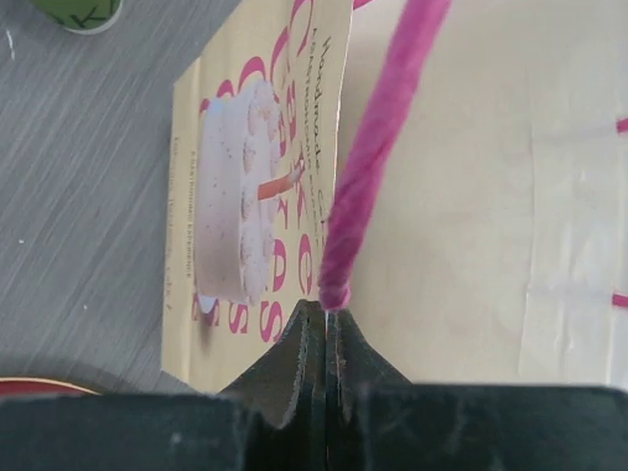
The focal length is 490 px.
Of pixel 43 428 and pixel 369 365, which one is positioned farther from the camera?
pixel 369 365

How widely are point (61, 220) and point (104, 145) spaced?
71mm

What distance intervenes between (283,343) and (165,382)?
342 mm

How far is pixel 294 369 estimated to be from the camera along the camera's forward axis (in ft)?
0.30

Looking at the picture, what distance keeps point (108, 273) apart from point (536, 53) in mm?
359

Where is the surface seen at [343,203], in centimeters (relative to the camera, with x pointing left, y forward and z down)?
(-0.5, 7.3, -0.5)

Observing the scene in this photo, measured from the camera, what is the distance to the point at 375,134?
0.230ft

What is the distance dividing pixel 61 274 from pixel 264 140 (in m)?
0.34

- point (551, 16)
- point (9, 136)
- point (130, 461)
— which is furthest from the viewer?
point (9, 136)

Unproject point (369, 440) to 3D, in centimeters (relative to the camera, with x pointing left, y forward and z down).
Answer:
(-0.4, 3.3, 1.4)

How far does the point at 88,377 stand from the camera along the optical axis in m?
0.40

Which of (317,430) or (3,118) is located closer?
(317,430)

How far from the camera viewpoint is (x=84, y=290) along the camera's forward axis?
1.334 feet

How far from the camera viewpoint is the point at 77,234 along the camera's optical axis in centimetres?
40.7

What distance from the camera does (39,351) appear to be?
0.40 meters

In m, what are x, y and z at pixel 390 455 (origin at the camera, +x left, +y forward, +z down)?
(-0.005, 0.031, 0.015)

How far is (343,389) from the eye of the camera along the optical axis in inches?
3.19

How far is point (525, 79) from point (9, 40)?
412 millimetres

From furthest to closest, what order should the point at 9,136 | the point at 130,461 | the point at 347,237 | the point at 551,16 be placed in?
1. the point at 9,136
2. the point at 551,16
3. the point at 347,237
4. the point at 130,461

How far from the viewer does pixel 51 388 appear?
0.38 metres

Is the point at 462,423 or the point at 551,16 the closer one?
the point at 462,423

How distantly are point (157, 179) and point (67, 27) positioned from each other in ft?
0.45

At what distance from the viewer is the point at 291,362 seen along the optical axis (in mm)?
95
